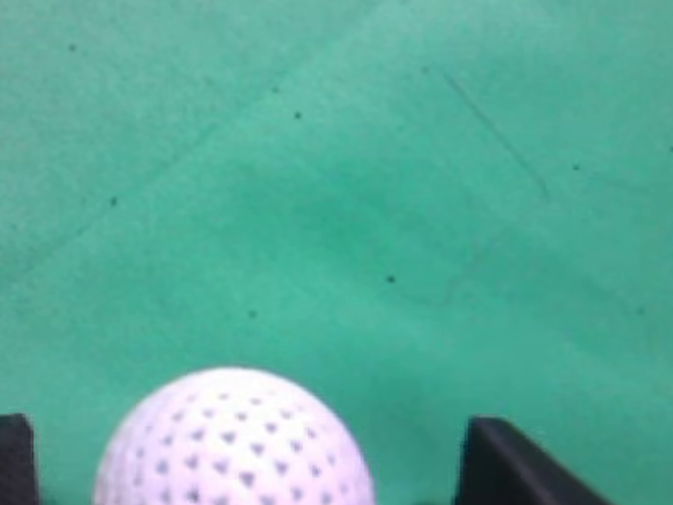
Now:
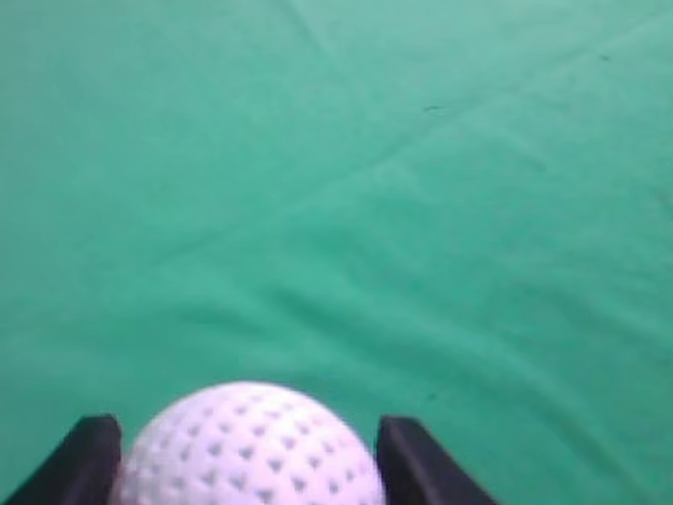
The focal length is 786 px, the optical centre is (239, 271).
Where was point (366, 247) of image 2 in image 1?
[410, 189]
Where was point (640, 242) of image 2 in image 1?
out of view
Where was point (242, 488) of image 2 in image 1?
moved
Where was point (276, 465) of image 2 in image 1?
moved
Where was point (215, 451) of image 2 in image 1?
moved
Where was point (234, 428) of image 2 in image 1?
moved
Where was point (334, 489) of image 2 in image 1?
moved
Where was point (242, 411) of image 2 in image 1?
moved
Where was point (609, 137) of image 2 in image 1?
out of view
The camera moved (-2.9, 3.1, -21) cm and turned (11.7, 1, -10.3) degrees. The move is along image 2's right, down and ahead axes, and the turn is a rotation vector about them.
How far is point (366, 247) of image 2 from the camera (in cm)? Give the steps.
Same point in image 1: (410, 189)
Lens distortion: small
Corrected for the turn = (410, 189) rotated by (-11.7, -1, 10.3) degrees = (394, 380)
Parallax in y = 380 - 247 = 133 px
Pixels from centre = 380 - 271 = 109 px
Depth = (focal length · move down - pixels from centre · move ahead) / parallax = (786 · 3.1 - 109 · (-21)) / 133 = (2436.6 - (-2289)) / 133 = 4725.6 / 133 = 35.5 cm
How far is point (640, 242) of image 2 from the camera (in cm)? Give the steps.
Same point in image 1: out of view, so can't triangulate
Depth ≈ 37.8 cm
